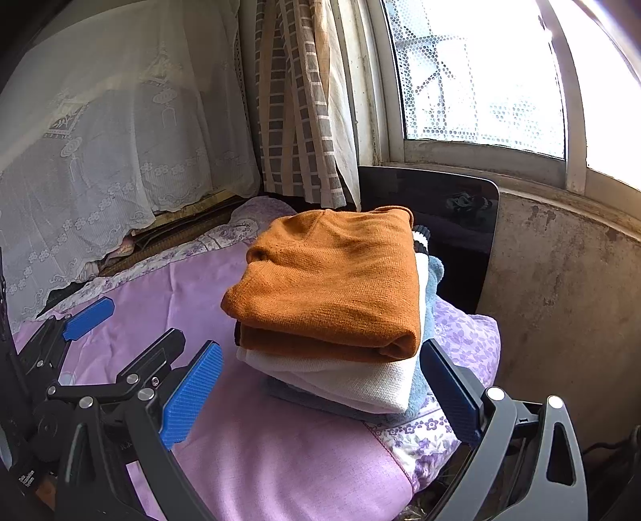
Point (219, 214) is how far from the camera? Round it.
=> Roughly 83 cm.
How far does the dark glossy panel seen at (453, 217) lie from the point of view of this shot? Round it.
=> The dark glossy panel seen at (453, 217) sits about 48 cm away.
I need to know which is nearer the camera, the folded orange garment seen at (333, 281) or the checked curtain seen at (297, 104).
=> The folded orange garment is closer.
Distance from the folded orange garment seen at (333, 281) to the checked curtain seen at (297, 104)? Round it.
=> Somewhere around 52 cm.
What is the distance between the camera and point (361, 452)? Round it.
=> 19 cm.
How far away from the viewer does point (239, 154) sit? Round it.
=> About 81 cm.
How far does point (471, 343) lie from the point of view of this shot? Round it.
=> 27 cm.
